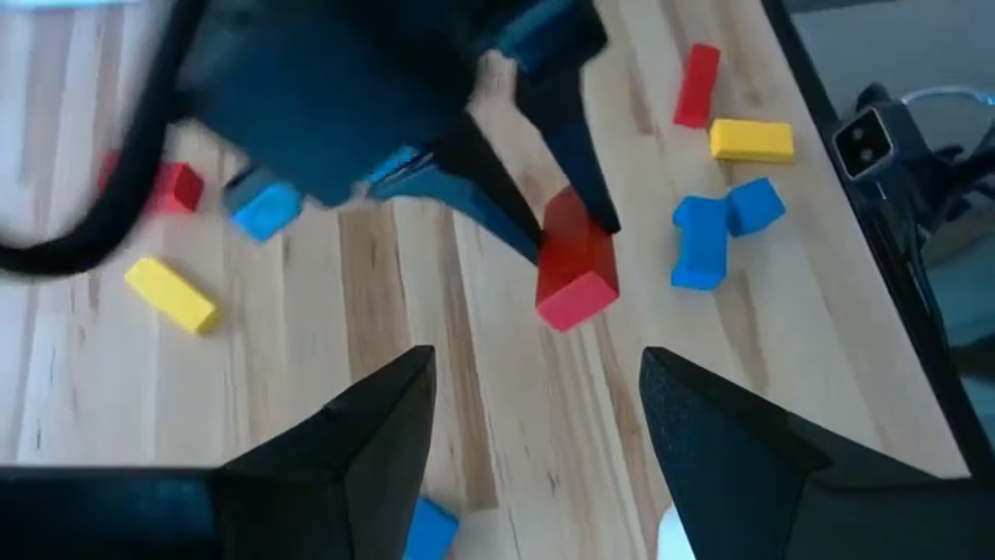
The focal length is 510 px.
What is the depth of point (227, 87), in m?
0.106
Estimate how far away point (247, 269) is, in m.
0.380
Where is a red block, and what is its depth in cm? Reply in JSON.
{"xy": [579, 274], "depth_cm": 17.7}
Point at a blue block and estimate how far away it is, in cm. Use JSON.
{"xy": [754, 203], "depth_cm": 36.9}
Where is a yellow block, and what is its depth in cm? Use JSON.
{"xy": [157, 282], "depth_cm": 36.0}
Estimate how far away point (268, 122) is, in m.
0.114
